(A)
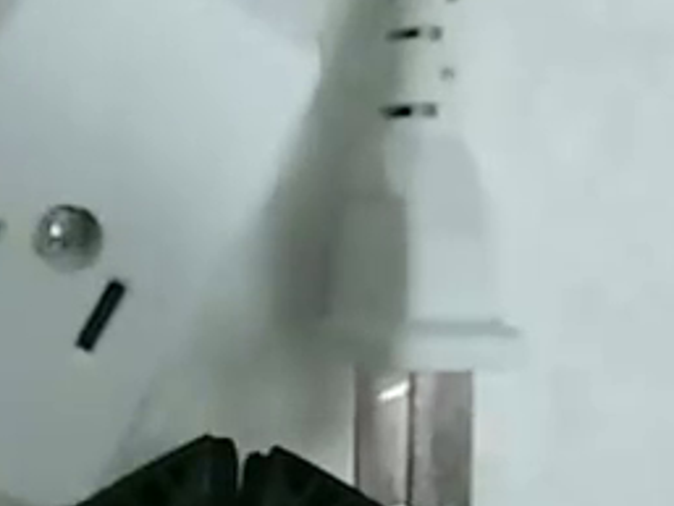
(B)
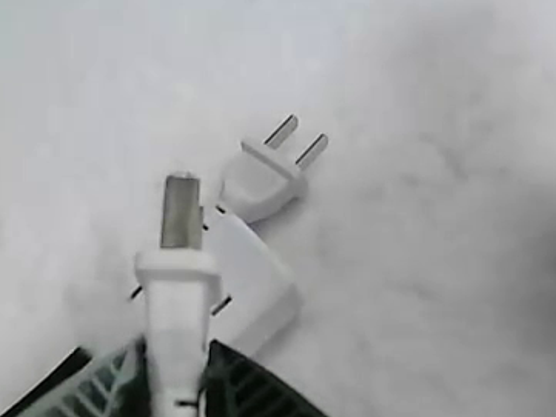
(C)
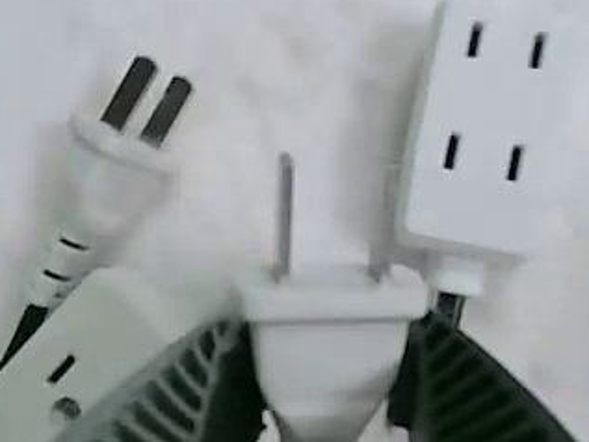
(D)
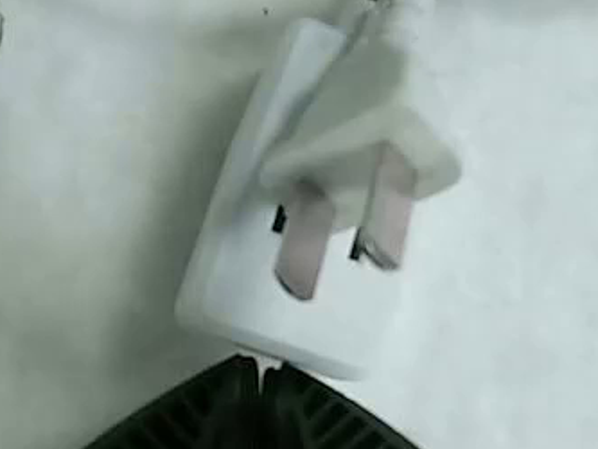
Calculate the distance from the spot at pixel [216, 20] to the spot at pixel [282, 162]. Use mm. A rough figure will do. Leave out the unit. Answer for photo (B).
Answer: 76
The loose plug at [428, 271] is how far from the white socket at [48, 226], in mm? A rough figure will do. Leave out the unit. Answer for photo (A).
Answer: 37
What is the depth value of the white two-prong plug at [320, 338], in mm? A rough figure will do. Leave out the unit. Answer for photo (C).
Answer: 112
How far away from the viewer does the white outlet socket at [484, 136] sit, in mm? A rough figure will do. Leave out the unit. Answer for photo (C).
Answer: 169
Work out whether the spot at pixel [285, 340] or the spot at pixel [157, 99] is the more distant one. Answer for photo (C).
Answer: spot at pixel [157, 99]
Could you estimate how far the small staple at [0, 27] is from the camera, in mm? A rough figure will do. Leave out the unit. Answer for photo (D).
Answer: 138
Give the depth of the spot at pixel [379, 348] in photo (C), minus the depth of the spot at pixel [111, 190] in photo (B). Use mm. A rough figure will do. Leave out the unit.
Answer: -114
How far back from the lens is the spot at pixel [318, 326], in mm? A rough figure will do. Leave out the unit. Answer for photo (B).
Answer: 190
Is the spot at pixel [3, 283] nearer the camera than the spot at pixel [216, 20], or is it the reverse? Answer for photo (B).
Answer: spot at pixel [3, 283]
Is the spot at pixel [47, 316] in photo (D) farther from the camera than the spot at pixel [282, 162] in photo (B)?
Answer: no
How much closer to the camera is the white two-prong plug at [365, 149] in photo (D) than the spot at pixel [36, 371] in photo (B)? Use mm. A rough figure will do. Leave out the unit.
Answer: 85
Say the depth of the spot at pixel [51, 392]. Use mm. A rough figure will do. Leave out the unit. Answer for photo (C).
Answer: 167
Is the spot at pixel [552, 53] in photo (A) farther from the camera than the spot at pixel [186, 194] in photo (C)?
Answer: no
